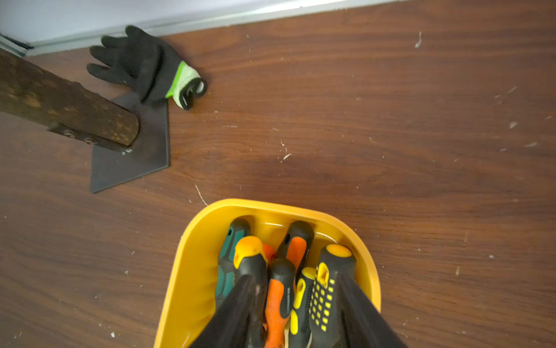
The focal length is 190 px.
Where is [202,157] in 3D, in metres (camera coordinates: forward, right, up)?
(0.268, -0.116, 0.023)

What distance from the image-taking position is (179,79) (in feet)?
0.932

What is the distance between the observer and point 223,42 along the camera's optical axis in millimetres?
308

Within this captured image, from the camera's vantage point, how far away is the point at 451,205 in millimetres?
185

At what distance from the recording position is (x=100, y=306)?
0.255 m

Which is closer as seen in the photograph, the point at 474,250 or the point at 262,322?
the point at 262,322

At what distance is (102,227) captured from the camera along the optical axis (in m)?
0.284

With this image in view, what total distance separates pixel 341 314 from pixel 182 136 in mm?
293

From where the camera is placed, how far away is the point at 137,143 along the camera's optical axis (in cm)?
29.9

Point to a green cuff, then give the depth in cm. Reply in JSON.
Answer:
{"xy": [182, 79], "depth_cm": 27.9}

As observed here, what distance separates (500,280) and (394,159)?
0.126 m

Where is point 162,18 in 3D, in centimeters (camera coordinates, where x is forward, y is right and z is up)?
(33.2, -21.3, 25.0)

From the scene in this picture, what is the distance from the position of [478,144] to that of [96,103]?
43.6 cm

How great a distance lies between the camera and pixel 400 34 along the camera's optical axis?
239 mm

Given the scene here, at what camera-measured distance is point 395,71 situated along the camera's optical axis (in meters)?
0.230

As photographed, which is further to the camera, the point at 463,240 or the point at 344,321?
the point at 463,240

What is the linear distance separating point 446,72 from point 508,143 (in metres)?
0.090

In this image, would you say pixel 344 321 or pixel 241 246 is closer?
pixel 344 321
